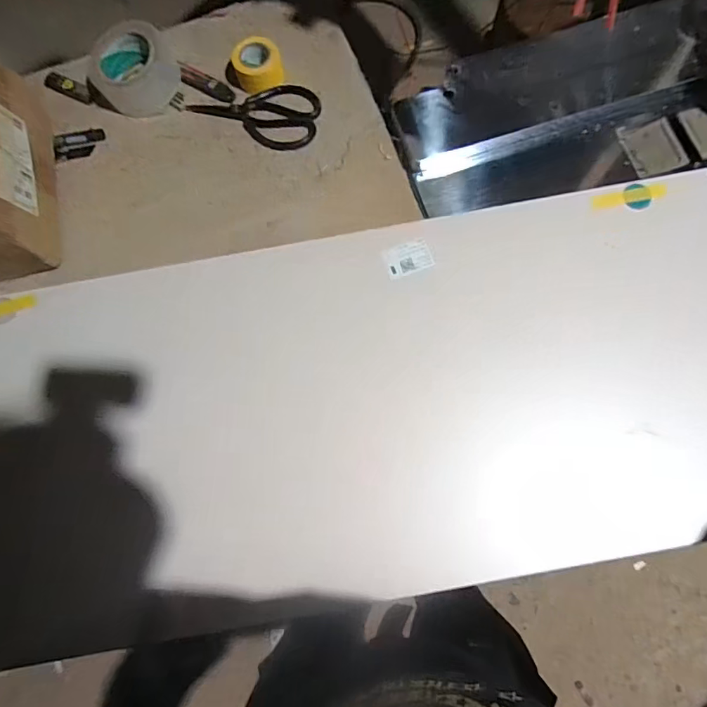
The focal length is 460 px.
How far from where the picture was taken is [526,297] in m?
0.623

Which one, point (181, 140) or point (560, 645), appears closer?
point (181, 140)

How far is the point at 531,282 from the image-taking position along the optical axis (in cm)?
61.9

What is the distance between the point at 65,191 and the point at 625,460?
0.830 meters

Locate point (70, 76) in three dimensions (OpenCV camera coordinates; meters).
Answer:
(-0.414, -0.401, 0.709)

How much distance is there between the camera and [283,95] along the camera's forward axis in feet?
2.246

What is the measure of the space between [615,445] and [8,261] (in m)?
0.803

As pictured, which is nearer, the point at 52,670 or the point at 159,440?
the point at 159,440

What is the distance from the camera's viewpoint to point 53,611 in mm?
564

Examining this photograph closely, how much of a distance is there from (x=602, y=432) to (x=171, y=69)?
2.585 feet

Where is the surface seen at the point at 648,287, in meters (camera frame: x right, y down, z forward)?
(0.382, -0.083, 0.590)

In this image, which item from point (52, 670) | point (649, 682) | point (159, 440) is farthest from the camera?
point (52, 670)

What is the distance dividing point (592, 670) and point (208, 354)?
4.759 feet

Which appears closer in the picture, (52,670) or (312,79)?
(312,79)

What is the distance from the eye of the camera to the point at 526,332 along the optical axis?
62.8 cm

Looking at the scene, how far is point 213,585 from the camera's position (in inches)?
20.46

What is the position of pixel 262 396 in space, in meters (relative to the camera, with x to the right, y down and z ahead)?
(-0.120, 0.059, 0.601)

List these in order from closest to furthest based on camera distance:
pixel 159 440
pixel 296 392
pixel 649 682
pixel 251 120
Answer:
1. pixel 159 440
2. pixel 296 392
3. pixel 251 120
4. pixel 649 682

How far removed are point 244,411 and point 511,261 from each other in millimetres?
404

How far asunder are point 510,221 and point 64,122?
2.119 ft

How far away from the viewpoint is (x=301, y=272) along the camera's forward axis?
0.600m

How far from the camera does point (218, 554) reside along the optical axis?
0.536 metres

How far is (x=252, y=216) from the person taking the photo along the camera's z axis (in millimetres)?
642
